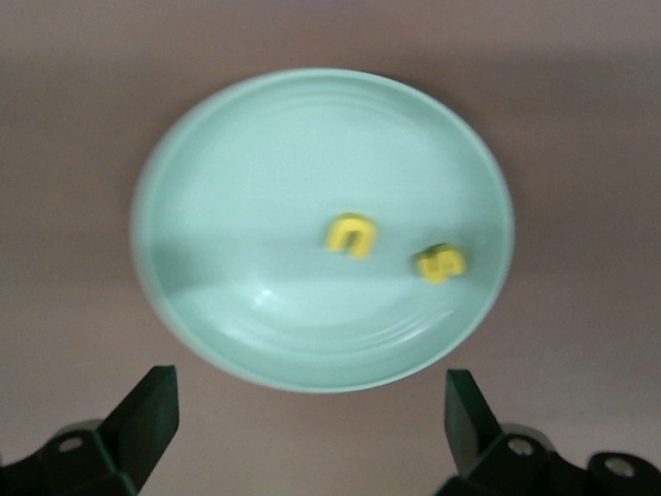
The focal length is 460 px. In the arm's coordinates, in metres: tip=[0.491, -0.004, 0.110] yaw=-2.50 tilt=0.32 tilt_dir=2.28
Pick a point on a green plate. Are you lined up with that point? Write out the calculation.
Green plate: at (245, 185)
Going straight down, the gripper lands at: (320, 232)
Gap right in the picture: about -0.039 m
Gap up in the picture: about 0.031 m
Picture right, in the arm's axes = (cos(yaw), sin(yaw)) = (cos(-2.50), sin(-2.50)) = (-0.801, -0.598)
Picture up, in the arm's axes = (-sin(yaw), cos(yaw)) = (0.598, -0.801)
Move = gap right * picture right + gap up * picture up = -0.039 * (-0.801, -0.598) + 0.031 * (0.598, -0.801) = (0.050, -0.002) m
Goal = tip + move = (0.491, -0.004) + (0.050, -0.002) = (0.541, -0.006) m
Length of the move = sqrt(0.050^2 + (-0.002)^2) = 0.050 m
Lined up (within 0.02 m)? 0.050 >= 0.02, so no
